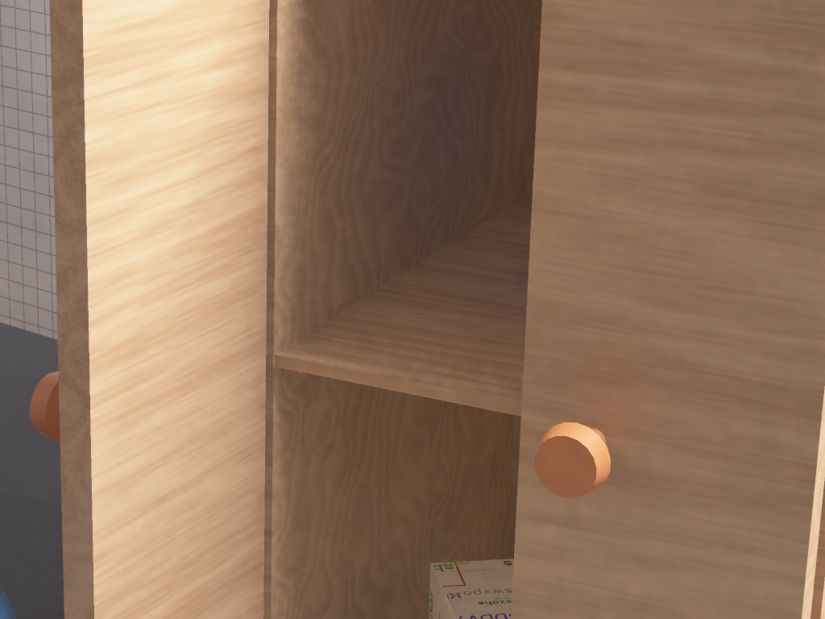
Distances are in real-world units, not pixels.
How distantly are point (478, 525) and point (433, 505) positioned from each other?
0.219 ft

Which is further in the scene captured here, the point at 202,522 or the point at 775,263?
the point at 202,522

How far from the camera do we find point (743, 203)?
752mm

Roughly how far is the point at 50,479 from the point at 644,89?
25.08 inches

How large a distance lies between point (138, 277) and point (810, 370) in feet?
0.790

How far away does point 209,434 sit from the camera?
846mm

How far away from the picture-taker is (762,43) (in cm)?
73.3

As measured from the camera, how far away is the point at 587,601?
0.825 metres

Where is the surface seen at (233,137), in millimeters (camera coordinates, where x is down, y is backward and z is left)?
(-65, -821, 67)

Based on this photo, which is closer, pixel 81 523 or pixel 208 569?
pixel 81 523

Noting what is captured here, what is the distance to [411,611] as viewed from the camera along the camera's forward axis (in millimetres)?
1051

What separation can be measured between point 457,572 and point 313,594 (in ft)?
0.294

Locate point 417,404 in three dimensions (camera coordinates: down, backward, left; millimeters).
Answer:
(44, -1015, -2)

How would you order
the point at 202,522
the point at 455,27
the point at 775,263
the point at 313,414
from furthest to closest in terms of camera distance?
the point at 455,27, the point at 313,414, the point at 202,522, the point at 775,263

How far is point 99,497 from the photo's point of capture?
0.790 metres

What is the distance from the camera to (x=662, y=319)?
77.8 centimetres

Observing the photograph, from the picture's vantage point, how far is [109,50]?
2.442ft

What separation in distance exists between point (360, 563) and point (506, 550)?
189 millimetres

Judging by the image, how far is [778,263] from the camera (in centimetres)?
75.3

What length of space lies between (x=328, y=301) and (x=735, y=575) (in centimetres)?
21.6

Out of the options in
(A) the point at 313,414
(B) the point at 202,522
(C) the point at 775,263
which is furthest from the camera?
(A) the point at 313,414

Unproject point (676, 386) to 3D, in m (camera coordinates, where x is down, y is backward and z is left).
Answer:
(0.028, -0.783, -0.095)
